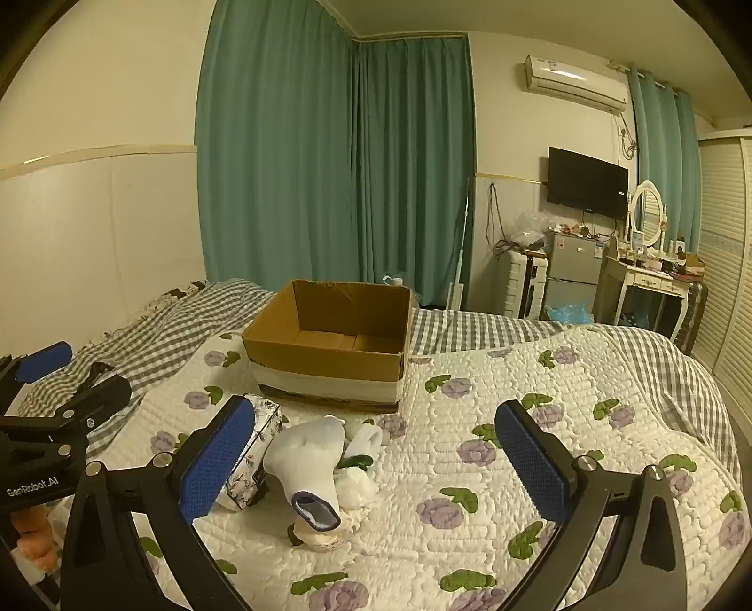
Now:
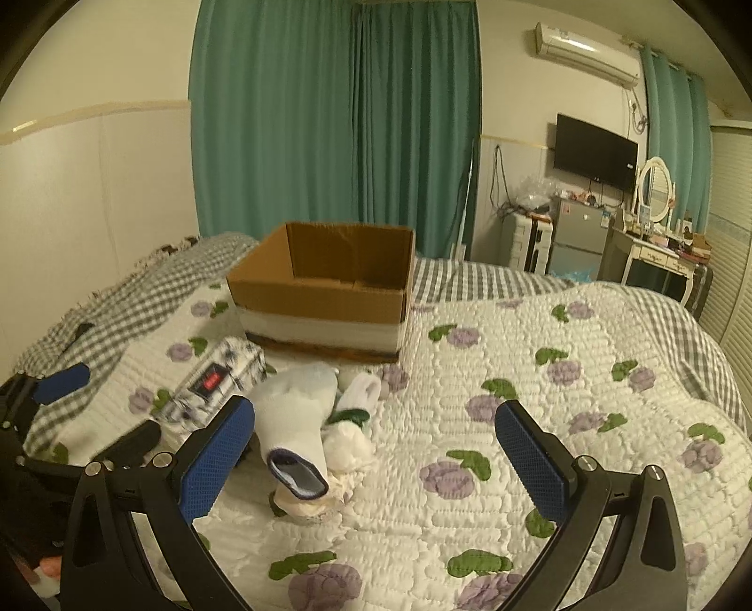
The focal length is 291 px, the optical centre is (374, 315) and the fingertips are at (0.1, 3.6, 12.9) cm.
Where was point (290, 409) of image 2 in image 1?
[307, 458]
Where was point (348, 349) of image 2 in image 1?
[352, 401]
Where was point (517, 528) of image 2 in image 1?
[500, 552]
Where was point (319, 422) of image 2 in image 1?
[331, 468]
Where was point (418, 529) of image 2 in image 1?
[415, 554]
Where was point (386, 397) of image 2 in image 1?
[387, 444]
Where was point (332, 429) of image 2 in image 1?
[342, 474]
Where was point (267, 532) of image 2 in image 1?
[287, 559]
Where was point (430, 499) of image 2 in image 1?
[425, 529]
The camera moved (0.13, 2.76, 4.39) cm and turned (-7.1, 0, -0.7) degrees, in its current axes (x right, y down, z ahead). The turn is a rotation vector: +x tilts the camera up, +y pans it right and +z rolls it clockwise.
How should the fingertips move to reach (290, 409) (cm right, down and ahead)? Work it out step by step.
In image 1: (307, 458)
Lens distortion: too large to triangulate
Depth ≈ 19.5 cm
Right of the camera ≈ -6.0 cm
Down from the camera ≈ 6.7 cm
From the fingertips = (right, down, depth) - fingertips = (-6.0, 6.7, 19.5) - (0.1, 3.6, 12.9) = (-6.1, 3.1, 6.6) cm
Would closing now pinch that exact spot? no
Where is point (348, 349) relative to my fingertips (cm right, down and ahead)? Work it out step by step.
In image 1: (352, 401)
Lens distortion: too large to triangulate
Depth ≈ 35.0 cm
Right of the camera = (x - centre x) · depth / focal length = (348 - 374) · 35.0 / 291 = -3.1 cm
Down from the camera = (y - centre y) · depth / focal length = (349 - 315) · 35.0 / 291 = 4.1 cm
From the fingertips = (right, down, depth) - fingertips = (-3.1, 4.1, 35.0) - (0.1, 3.6, 12.9) = (-3.2, 0.5, 22.1) cm
Would closing now pinch that exact spot? no
